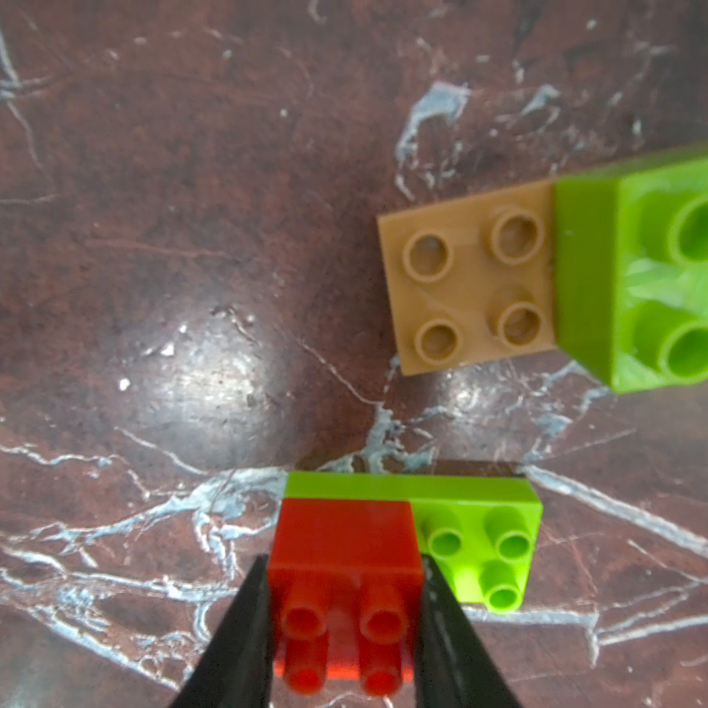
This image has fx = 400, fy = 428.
Operator: After swapping the positions of the lime green square brick at (478, 517) and the red lego brick at (344, 564) in an editor, which side of the red lego brick at (344, 564) is the lime green square brick at (478, 517) on, right or left?
Robot: left
Operator: To decrease the gap between the red lego brick at (344, 564) and the lime green square brick at (478, 517) by moving only the red lego brick at (344, 564), do I sweep it left or right in the image?
Robot: right
